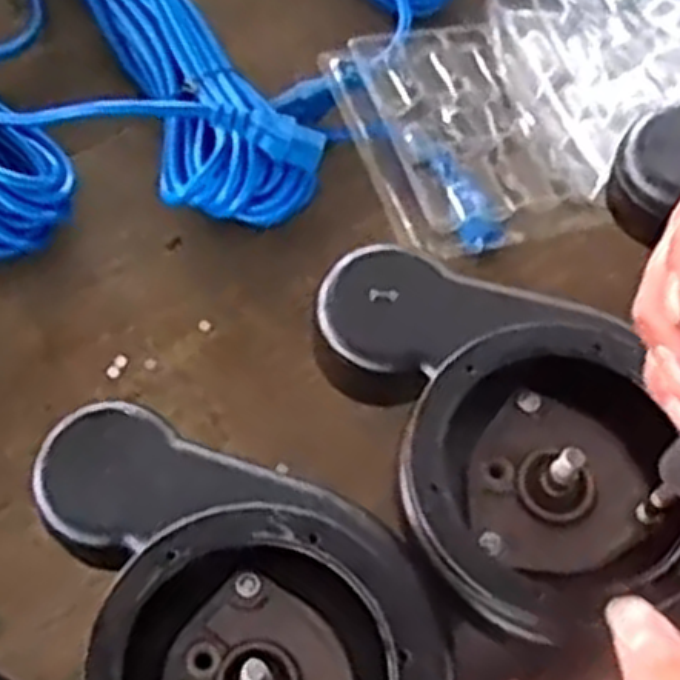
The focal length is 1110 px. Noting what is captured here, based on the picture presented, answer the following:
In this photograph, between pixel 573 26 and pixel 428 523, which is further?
pixel 573 26

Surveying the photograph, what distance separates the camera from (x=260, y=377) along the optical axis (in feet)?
1.998

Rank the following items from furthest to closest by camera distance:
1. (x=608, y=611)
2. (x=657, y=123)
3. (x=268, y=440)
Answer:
(x=268, y=440) > (x=657, y=123) > (x=608, y=611)

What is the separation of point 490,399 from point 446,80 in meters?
0.291

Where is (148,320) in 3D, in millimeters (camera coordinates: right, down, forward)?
(-108, -11, 625)

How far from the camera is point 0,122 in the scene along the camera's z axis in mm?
640

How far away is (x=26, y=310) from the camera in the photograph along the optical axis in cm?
62.9

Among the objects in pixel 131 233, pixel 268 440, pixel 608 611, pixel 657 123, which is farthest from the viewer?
pixel 131 233

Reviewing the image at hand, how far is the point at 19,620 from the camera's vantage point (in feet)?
1.797

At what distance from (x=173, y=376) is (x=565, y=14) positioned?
30.2 cm

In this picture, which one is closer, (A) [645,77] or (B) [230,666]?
(B) [230,666]

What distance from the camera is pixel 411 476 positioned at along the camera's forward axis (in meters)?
0.385

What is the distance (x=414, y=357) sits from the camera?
0.410m

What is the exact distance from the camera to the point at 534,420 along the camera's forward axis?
0.416 metres

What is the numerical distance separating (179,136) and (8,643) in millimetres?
288

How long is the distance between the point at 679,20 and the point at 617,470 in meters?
0.315

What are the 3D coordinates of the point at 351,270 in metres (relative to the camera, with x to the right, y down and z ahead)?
(0.004, -0.027, 0.428)

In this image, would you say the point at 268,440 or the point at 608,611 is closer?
the point at 608,611

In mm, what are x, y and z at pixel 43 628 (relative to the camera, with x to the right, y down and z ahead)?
(-147, 143, 546)

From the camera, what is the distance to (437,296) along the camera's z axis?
16.49 inches

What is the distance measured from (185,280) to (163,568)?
29.4cm

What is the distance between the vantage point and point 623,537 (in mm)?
399

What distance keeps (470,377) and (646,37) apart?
12.38 inches
